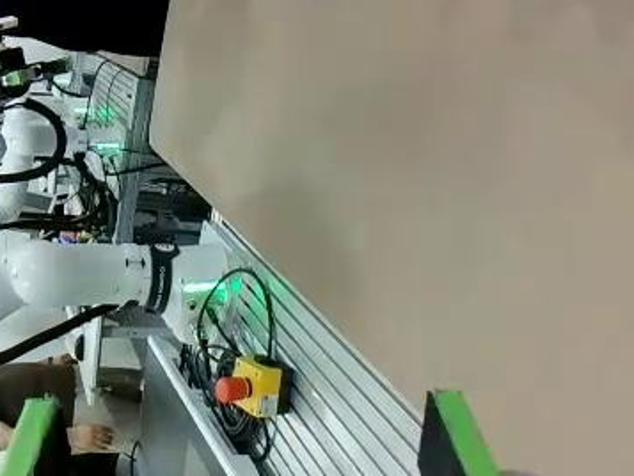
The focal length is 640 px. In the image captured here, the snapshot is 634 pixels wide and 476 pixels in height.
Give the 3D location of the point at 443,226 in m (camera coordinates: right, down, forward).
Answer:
(0.092, -0.008, 0.464)

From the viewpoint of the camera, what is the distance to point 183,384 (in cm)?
123.6

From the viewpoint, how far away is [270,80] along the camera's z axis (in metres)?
0.742

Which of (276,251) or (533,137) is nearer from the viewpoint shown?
(533,137)

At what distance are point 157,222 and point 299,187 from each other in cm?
197.0

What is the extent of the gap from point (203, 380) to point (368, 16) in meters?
0.839

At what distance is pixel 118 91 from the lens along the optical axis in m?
2.285

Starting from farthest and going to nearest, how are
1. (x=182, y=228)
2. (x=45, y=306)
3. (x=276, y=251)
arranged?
1. (x=182, y=228)
2. (x=45, y=306)
3. (x=276, y=251)

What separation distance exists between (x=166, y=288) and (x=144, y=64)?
1171 mm

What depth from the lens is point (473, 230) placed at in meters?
0.437

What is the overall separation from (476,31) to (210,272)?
793 millimetres

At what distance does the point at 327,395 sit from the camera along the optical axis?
2.780ft

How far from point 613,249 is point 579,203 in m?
0.036

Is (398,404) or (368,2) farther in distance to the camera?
(398,404)

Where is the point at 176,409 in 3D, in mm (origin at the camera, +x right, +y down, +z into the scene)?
(-272, 341, 1222)

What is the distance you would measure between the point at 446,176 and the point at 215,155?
0.487 meters

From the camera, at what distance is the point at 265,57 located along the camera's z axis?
2.491 feet

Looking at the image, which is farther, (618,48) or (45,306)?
(45,306)

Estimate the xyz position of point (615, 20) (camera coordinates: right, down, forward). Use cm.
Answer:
(17.4, -12.2, 32.8)

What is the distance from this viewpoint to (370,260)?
1.785 feet

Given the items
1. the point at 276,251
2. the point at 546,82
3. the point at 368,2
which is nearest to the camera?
the point at 546,82

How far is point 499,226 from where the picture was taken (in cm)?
41.3

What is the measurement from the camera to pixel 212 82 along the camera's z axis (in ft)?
3.032
